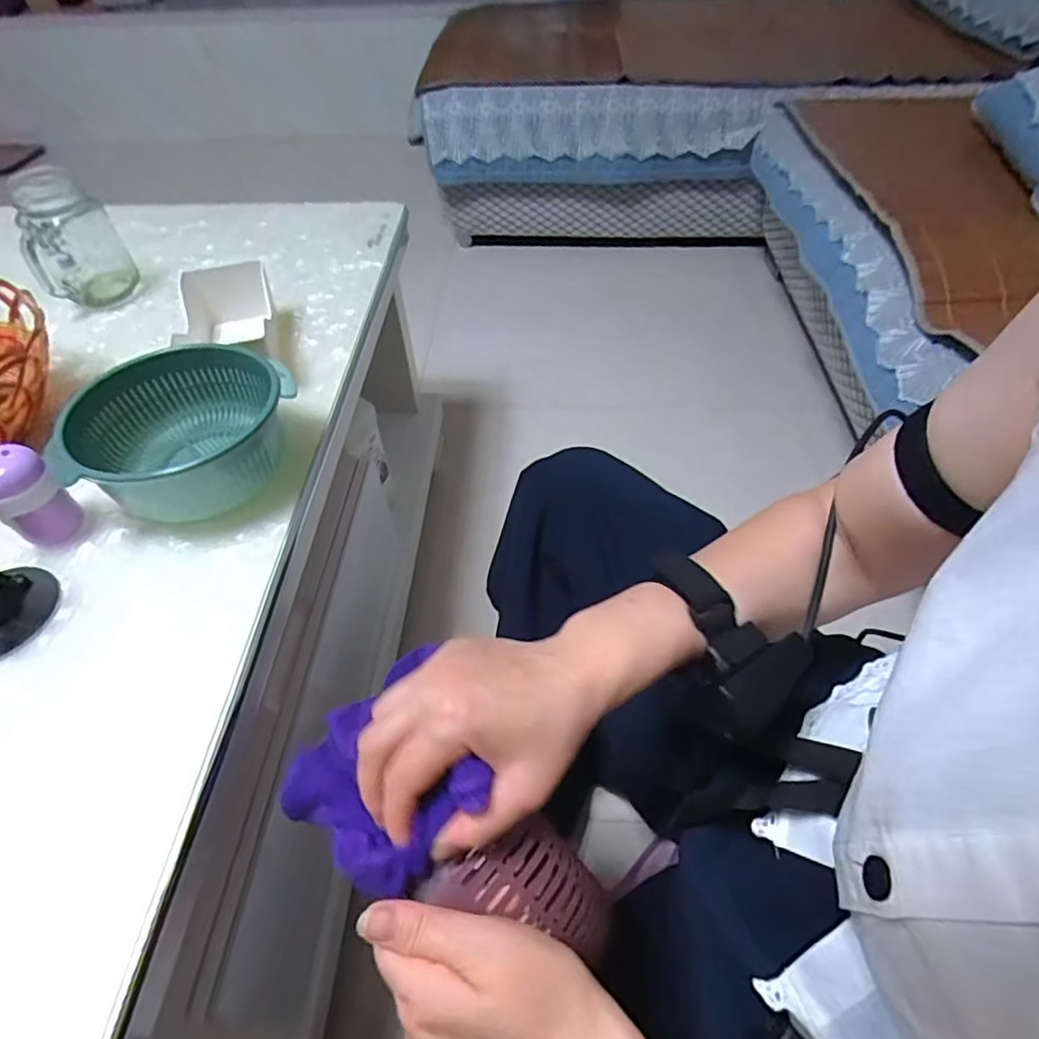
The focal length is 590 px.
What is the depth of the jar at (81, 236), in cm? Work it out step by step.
Edge pixels: (26, 168), (105, 308)
Actual size ≈ 18.0 cm
Apparent size = √((105 - 26)² + (308 - 168)²) = 161 px
Depth = focal length × actual size / apparent size = 590 × 18.0 / 161 = 66.0 cm
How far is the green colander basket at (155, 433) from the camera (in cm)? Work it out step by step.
Edge pixels: (47, 444), (281, 444)
Actual size ≈ 19.7 cm
Apparent size = 281 - 47 = 234 px
Depth = focal length × actual size / apparent size = 590 × 19.7 / 234 = 49.7 cm
